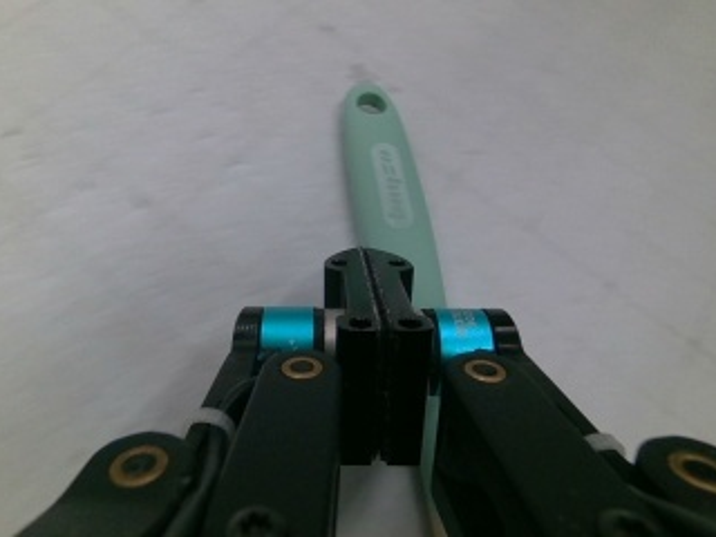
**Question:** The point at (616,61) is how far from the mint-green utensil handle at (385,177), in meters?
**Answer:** approx. 0.098 m

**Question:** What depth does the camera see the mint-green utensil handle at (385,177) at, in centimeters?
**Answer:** approx. 12.5 cm

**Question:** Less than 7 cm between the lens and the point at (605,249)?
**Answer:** no

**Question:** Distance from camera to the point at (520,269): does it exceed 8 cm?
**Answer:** yes

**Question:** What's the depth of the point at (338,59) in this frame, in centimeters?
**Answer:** approx. 14.5 cm

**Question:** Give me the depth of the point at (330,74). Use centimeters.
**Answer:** approx. 14.2 cm

